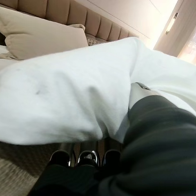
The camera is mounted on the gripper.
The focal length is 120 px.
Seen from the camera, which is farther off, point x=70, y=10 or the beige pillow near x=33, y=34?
point x=70, y=10
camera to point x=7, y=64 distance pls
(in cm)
around 57.9 cm
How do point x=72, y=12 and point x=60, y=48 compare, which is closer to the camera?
point x=60, y=48
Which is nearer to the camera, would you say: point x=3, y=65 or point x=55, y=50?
point x=3, y=65
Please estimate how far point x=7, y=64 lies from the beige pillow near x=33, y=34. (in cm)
around 24.5 cm
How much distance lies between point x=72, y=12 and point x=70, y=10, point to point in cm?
around 2.8 cm
